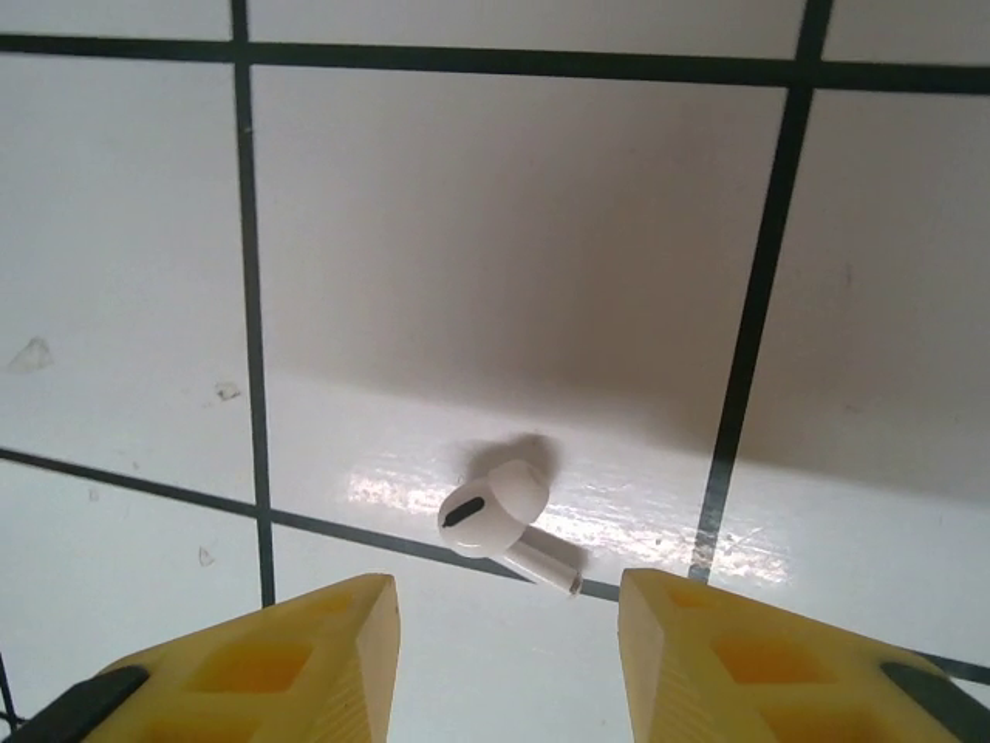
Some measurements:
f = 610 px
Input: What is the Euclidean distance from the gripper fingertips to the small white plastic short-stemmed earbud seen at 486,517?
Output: ~28 millimeters
